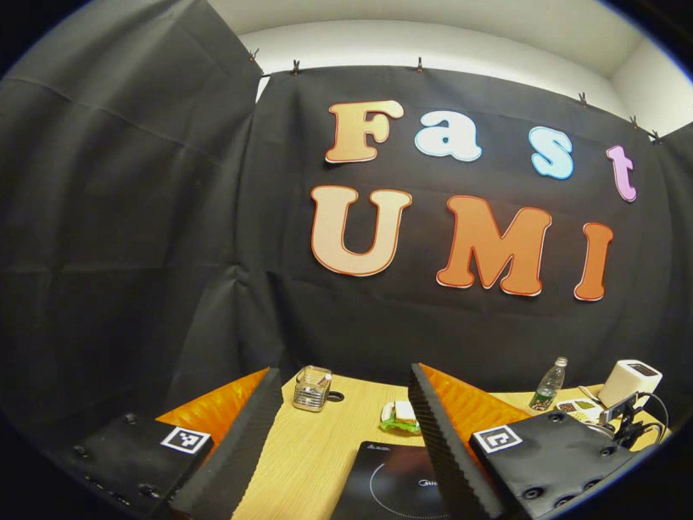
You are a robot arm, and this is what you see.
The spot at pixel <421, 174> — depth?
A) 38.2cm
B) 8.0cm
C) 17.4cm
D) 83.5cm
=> D) 83.5cm
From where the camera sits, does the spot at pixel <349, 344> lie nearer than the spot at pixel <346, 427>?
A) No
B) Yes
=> A) No
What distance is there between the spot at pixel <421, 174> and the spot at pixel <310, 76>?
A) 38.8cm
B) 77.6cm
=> B) 77.6cm
